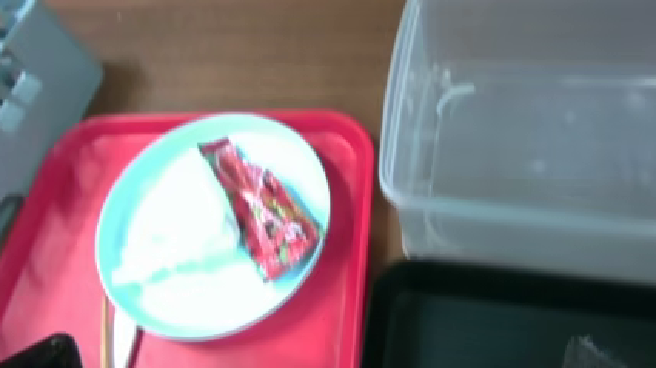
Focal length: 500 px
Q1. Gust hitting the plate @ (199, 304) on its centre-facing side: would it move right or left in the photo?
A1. left

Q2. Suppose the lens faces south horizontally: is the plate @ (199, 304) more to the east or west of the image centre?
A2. east

